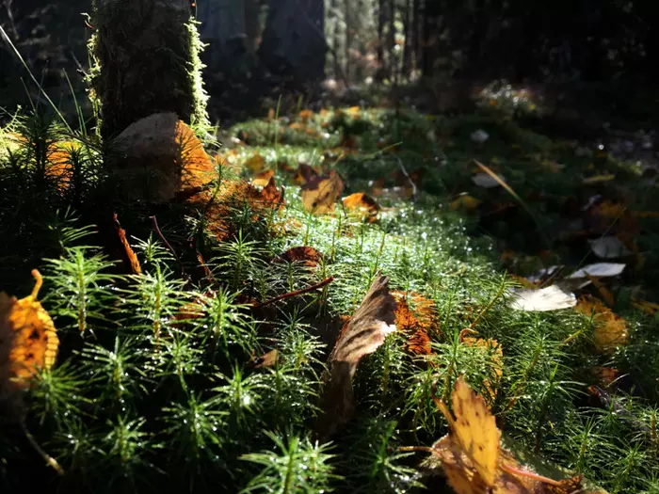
Nearer to camera: the thin stick at (295, 293), or the yellow leaf at (603, 325)? Tell me briefly. -> The thin stick is closer to the camera.
How far is the orange leaf at (352, 352) away from the decaying leaf at (486, 454)? Tell me briefly. -> It's about 5.8 cm.
How far off is the thin stick at (295, 293) from the yellow leaf at (603, 325)? Tell me briefly. -> 18.3 cm or so.
